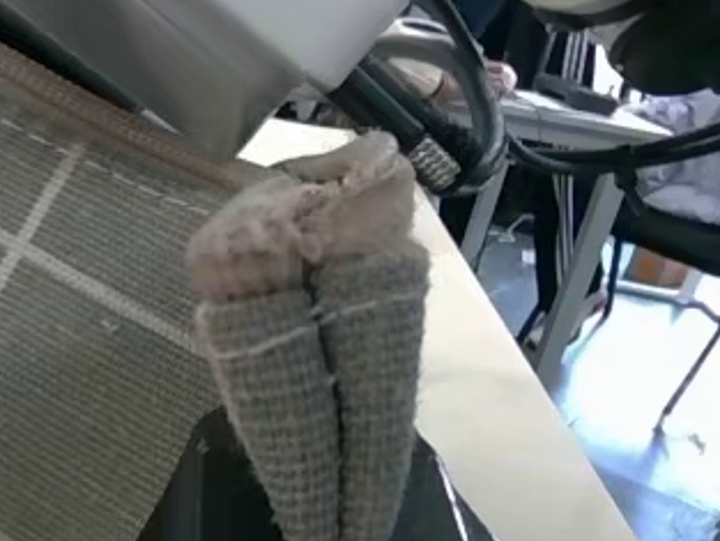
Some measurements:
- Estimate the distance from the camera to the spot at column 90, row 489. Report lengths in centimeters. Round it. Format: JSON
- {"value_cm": 10}
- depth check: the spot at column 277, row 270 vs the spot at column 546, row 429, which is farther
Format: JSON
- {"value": "spot at column 546, row 429"}
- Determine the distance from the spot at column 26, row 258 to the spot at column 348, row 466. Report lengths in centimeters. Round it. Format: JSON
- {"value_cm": 6}
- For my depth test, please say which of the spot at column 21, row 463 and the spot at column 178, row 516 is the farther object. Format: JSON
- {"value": "spot at column 21, row 463"}
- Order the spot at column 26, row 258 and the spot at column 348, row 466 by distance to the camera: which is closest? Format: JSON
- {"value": "spot at column 348, row 466"}
